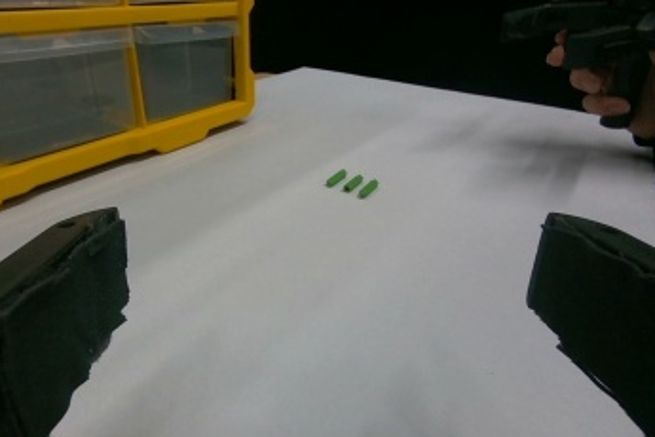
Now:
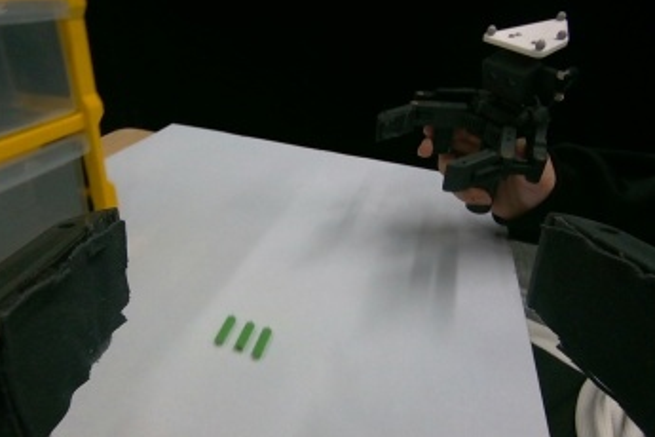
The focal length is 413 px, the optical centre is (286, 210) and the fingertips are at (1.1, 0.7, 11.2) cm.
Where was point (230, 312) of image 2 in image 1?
[342, 168]
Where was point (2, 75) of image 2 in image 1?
out of view
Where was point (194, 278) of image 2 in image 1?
[312, 150]
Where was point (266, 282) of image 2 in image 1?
[378, 158]
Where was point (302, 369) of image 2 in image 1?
[403, 209]
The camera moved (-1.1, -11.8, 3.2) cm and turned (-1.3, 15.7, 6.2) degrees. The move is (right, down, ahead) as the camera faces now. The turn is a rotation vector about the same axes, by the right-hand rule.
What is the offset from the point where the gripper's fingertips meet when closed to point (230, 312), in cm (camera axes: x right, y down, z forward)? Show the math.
Match in image 1: (342, 168)
Lens distortion: small
With the camera's turn undone = (342, 168) rotated by (1.3, -15.7, -6.2) degrees = (223, 159)
Shift in y = 159 − 312 = -153 px
Pixels from centre = 159 − 210 = -51 px
Depth = (focal length × move down − pixels from centre × move ahead) / shift = (413 × (-11.8) − (-51) × 3.2) / (-153) = (-4873.4 − (-163.2)) / (-153) = -4710.2 / (-153) = 30.8 cm
Right of the camera = (x − centre x) × depth / focal length = (230 − 286) × 30.8 / 413 = -4.2 cm
Down from the camera = (y − centre y) × depth / focal length = (312 − 210) × 30.8 / 413 = 7.6 cm
From the fingertips = (right, down, depth) − fingertips = (-4.2, 7.6, 30.8) − (1.1, 0.7, 11.2) = (-5.3, 6.9, 19.6) cm
Between the fingers? no
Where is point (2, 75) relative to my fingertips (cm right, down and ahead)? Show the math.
Match in image 1: out of view, so can't triangulate
Estimated depth ≈ 26.0 cm
Right of the camera ≈ -18.1 cm
Down from the camera ≈ -8.6 cm
From the fingertips = (right, down, depth) − fingertips = (-18.1, -8.6, 26.0) − (1.1, 0.7, 11.2) = (-19.2, -9.3, 14.8) cm
Between the fingers? no
